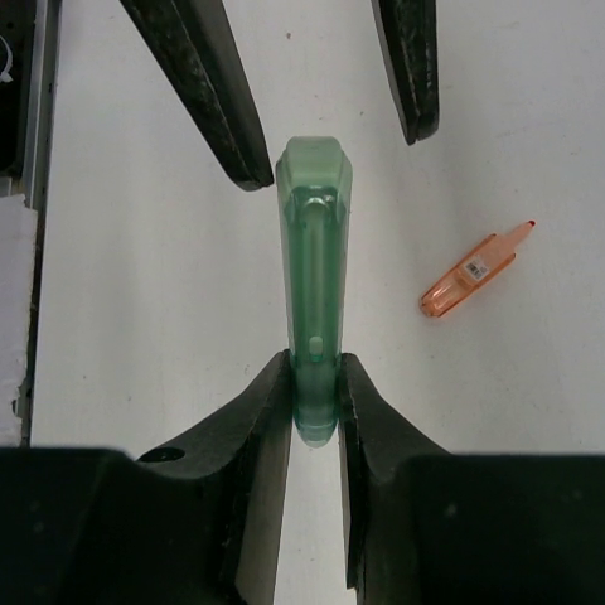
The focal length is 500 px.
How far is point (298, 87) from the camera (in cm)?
43.1
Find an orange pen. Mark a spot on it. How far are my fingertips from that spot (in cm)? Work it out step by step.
Where the fingertips would meet: pixel (317, 365), depth ~ 14.9 cm
Orange pen: pixel (493, 255), depth ~ 37.6 cm
Forward = object depth - fingertip depth = 37.6 - 14.9 = 22.7 cm
Right of the fingertips ~ 12.5 cm
Down from the fingertips ~ -5.8 cm
Straight-line distance = sqrt(forward**2 + right**2 + down**2) = sqrt(22.7**2 + 12.5**2 + (-5.8)**2) = 26.6 cm
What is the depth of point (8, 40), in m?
0.43
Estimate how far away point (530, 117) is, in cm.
42.5
